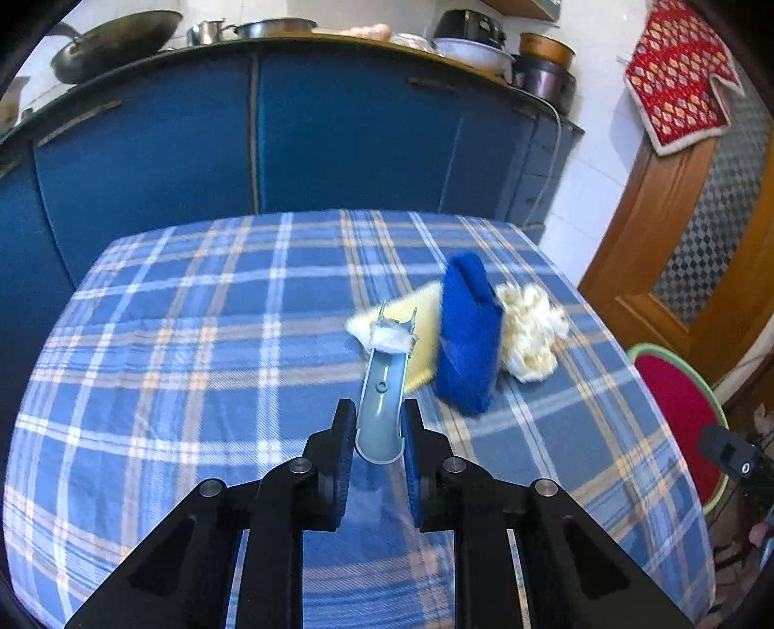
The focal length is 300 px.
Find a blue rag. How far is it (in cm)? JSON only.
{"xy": [471, 311], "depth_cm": 14.4}
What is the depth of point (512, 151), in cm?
73.9
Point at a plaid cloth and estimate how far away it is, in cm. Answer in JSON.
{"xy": [200, 352], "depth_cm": 17.6}
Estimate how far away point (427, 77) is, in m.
0.441
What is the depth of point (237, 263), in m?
0.246
